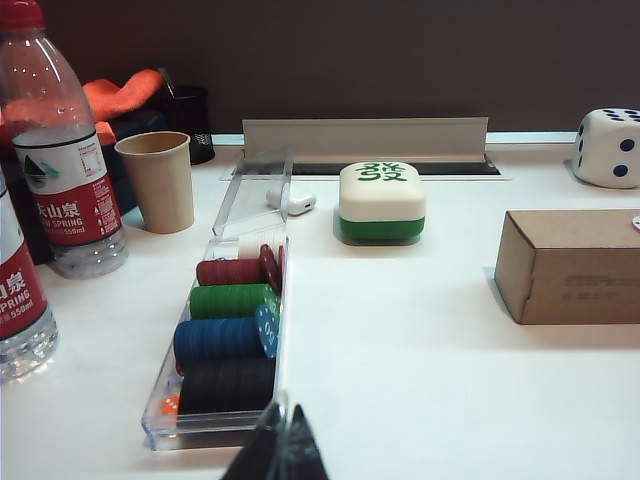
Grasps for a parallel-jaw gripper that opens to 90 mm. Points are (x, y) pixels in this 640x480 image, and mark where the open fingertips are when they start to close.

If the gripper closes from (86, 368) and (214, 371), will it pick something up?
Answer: No

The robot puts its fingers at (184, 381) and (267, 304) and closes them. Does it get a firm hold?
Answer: No

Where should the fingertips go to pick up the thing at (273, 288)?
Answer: [[165, 340], [295, 325]]

